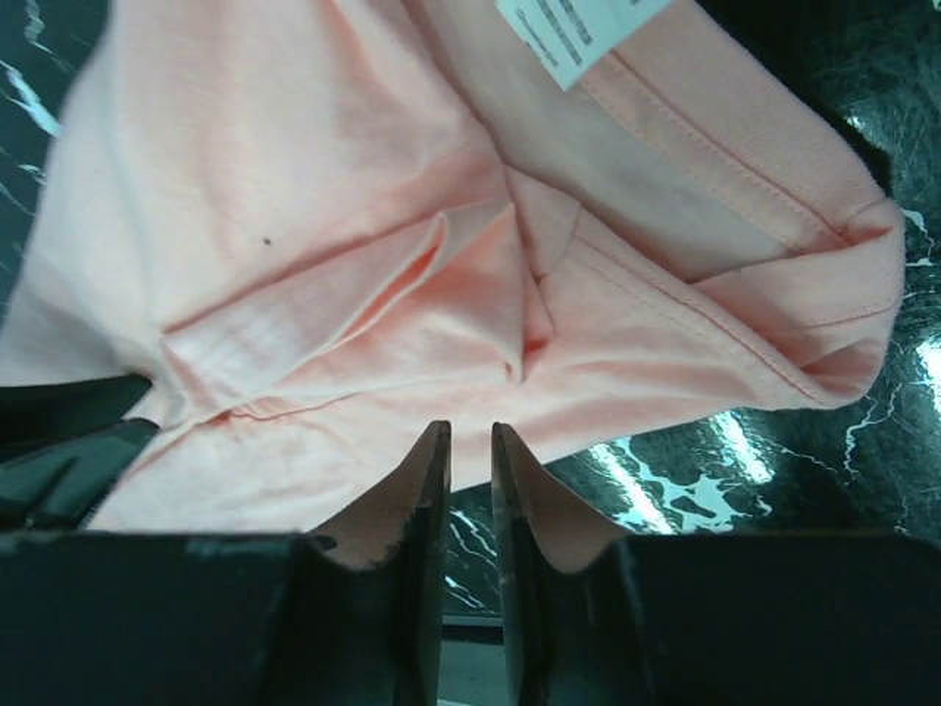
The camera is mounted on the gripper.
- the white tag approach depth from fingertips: 5.1 centimetres.
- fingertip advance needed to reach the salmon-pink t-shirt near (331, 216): 6.8 centimetres.
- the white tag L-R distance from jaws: 2.2 centimetres to the right.
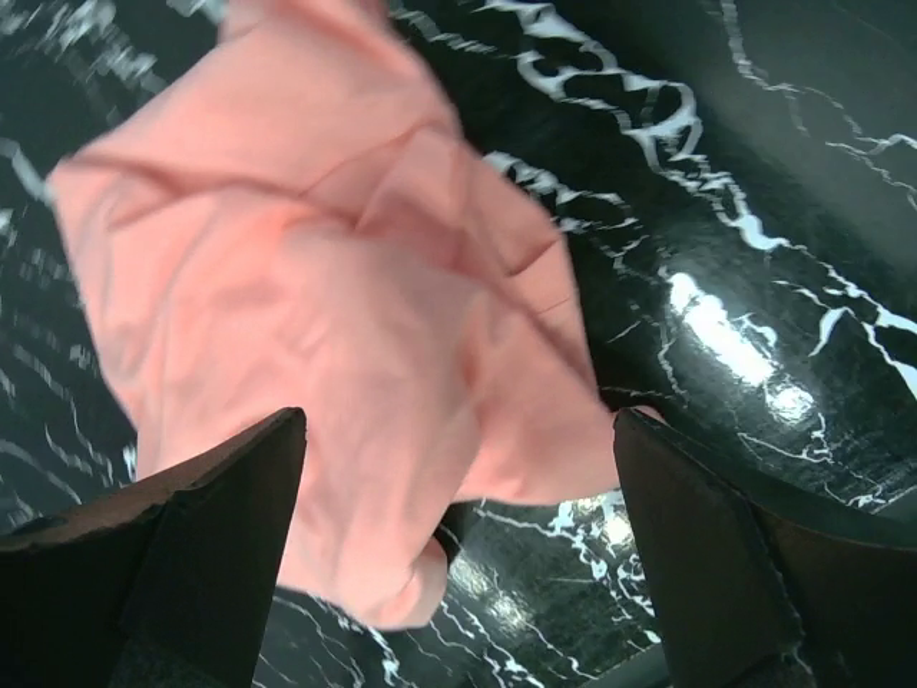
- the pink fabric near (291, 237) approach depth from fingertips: 11.5 centimetres.
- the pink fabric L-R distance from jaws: 7.3 centimetres to the left.
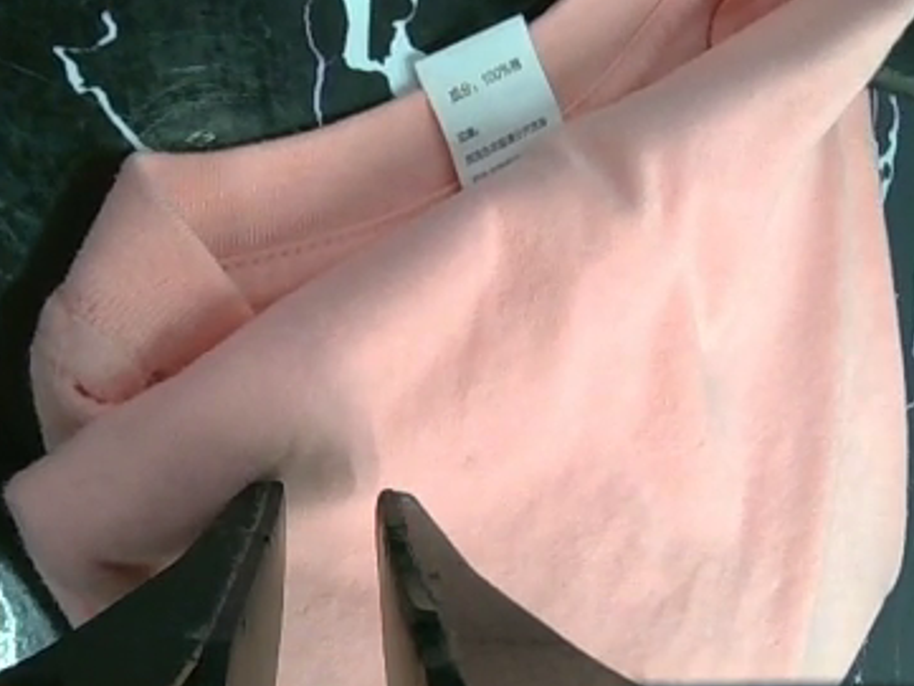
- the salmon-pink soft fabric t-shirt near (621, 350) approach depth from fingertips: 4.3 centimetres.
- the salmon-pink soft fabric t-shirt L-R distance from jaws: 5.4 centimetres to the right.
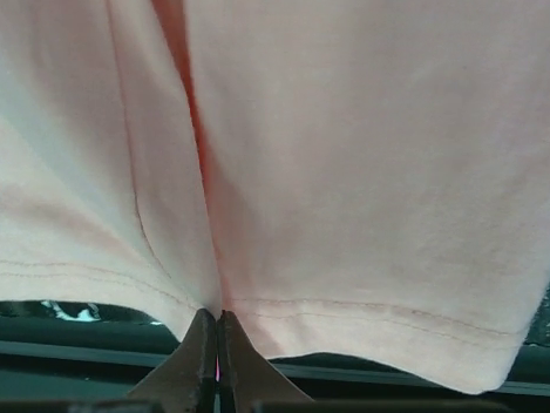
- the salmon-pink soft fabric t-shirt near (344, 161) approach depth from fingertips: 2.4 centimetres.
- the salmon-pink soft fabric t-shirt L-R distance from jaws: 3.6 centimetres to the right.
